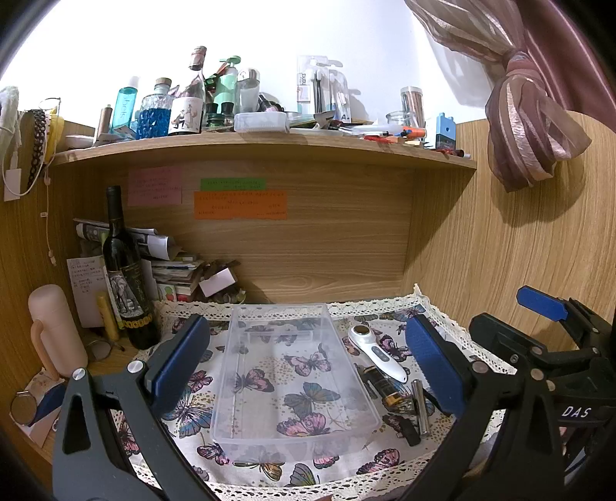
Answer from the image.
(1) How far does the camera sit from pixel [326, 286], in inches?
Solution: 22.9 in.
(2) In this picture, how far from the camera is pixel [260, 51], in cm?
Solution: 41.3 cm.
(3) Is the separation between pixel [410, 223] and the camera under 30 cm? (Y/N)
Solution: N.
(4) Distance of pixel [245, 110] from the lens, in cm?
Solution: 34.4 cm.
